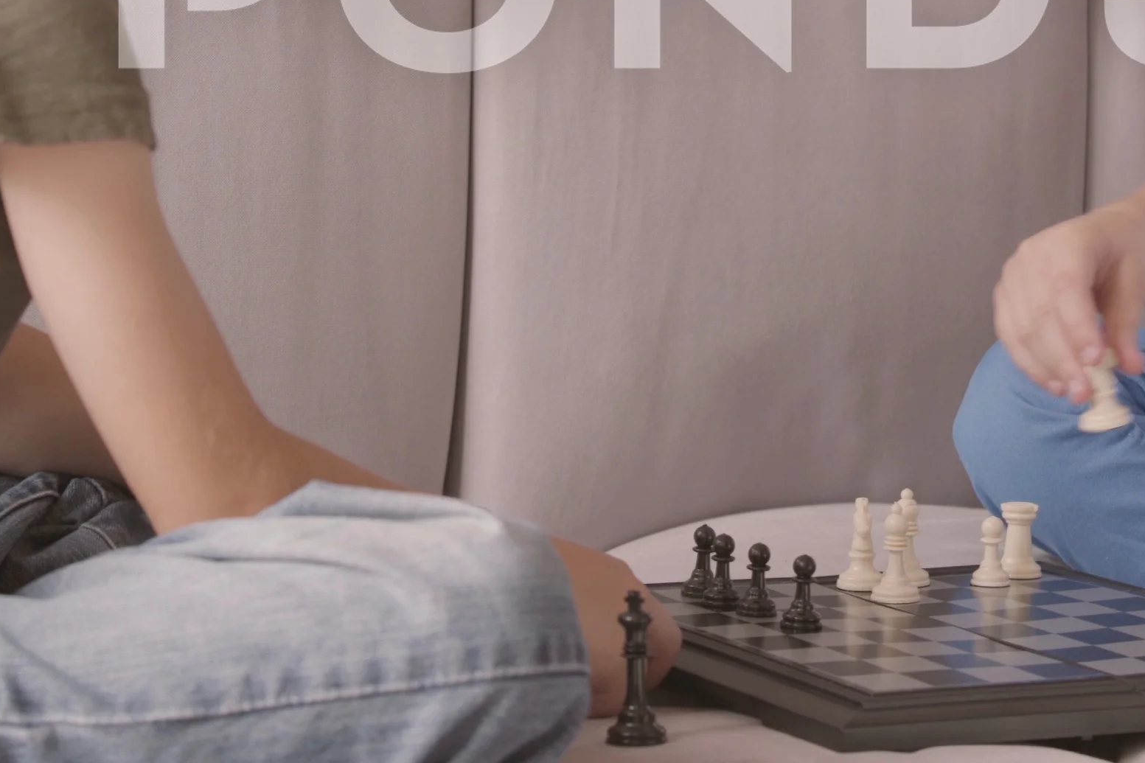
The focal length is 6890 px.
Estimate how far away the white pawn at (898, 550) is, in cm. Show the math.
Edges: (898, 509), (880, 603)
Real size ~ 4.3 cm
Apparent size = sqrt((898 - 880)**2 + (603 - 509)**2) = 96 px
Depth = focal length * real size / apparent size = 6890 * 4.3 / 96 = 308.6 cm
